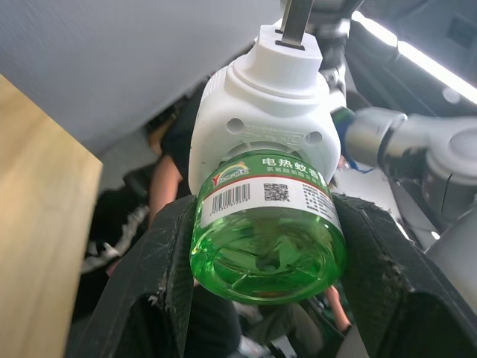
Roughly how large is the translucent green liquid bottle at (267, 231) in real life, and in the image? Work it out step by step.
True size ≈ 4.7 cm
Edge pixels: (267, 149), (267, 303)
Size in pixels = 303 - 149 = 154 px
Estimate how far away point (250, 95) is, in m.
0.089
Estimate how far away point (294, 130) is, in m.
0.091
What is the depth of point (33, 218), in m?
0.294
